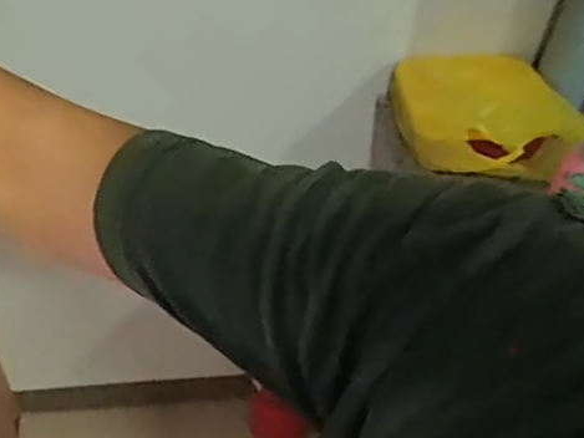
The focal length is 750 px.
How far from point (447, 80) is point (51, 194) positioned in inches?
27.16

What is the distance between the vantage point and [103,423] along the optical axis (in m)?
1.65

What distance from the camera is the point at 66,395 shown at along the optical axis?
1666 mm

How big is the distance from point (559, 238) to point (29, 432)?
157.4 centimetres

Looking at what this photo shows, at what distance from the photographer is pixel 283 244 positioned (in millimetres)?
291

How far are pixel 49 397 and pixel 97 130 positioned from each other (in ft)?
4.70

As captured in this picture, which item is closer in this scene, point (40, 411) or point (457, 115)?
point (457, 115)

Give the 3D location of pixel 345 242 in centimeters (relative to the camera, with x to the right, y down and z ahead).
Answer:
(2.0, 0.9, 28.3)

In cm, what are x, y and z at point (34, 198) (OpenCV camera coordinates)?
(-12.3, -1.0, 35.1)

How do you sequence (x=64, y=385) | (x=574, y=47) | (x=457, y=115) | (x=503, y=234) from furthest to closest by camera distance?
(x=64, y=385), (x=574, y=47), (x=457, y=115), (x=503, y=234)

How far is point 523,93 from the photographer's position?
3.046 ft

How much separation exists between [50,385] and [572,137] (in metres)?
1.18

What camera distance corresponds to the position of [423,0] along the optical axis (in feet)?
3.40

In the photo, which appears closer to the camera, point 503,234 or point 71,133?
point 503,234

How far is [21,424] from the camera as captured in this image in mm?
1613

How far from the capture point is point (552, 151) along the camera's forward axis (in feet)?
2.96

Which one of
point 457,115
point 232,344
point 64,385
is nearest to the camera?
point 232,344

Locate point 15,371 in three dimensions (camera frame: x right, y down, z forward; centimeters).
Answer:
(-57.8, 31.9, 154.0)

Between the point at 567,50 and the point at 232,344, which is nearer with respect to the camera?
the point at 232,344

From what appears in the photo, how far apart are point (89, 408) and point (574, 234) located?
157.0 cm

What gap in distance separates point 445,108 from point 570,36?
226mm

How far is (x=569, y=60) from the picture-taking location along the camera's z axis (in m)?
1.05

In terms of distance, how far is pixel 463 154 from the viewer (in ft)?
2.97
